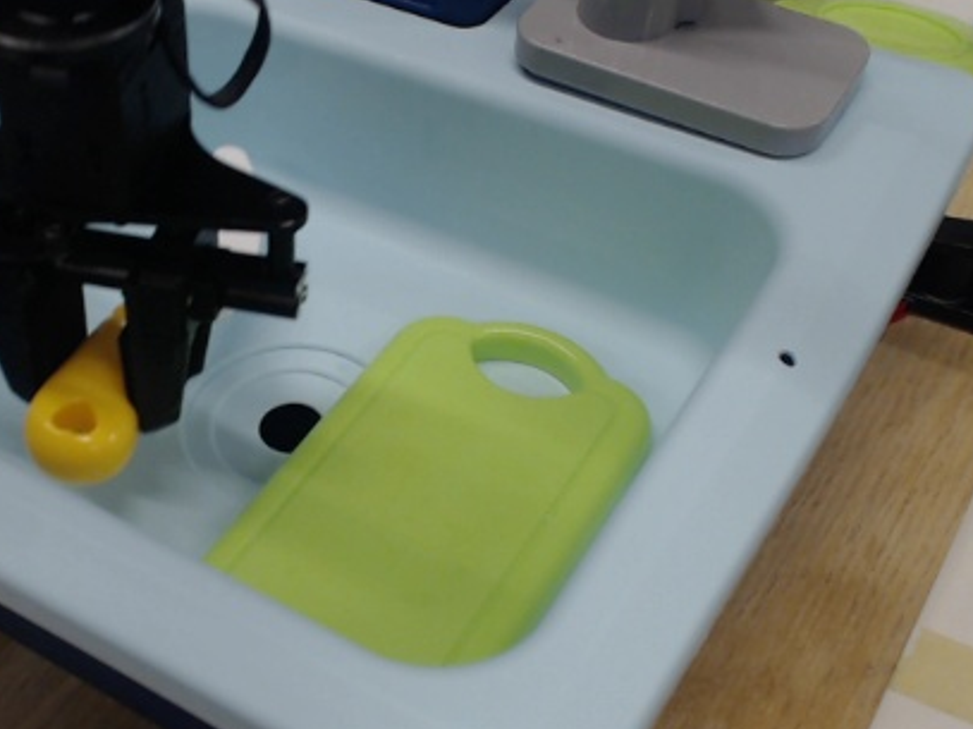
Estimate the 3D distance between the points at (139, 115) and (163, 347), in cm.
5.5
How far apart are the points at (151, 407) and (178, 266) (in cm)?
4.3
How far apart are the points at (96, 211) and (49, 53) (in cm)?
4.3
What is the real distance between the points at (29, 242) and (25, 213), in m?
0.009
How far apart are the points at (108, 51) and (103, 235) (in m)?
0.062
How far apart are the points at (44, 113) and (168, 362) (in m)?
0.067
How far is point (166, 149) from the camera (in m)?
0.337
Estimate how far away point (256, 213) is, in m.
0.318
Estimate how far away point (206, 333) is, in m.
0.365
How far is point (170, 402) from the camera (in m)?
0.351
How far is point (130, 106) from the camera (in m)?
0.309
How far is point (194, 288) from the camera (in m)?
0.331
